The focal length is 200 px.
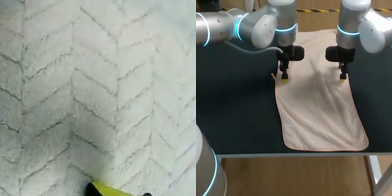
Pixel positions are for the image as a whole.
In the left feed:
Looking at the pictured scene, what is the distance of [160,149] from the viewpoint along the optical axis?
0.120 m

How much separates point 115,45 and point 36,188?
8.7cm

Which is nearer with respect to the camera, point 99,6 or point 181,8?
point 99,6

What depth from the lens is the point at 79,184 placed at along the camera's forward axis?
99mm

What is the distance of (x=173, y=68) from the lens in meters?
0.126

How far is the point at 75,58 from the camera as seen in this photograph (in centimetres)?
10.0

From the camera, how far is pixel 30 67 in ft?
0.299

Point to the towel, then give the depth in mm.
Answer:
(23, 52), 90 mm

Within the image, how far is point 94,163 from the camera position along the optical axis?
10.2 centimetres

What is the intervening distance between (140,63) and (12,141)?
82mm

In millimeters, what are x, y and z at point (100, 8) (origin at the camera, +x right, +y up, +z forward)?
(4, 50, 107)

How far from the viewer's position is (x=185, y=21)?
138 millimetres

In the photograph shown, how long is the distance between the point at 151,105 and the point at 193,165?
6.3cm

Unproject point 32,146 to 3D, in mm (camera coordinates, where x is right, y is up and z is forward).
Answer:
(-31, -23, 90)

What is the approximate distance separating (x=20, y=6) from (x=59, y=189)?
0.097 m

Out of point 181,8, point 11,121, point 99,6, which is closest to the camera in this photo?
point 11,121

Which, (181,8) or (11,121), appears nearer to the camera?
(11,121)

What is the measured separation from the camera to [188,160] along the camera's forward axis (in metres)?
0.132
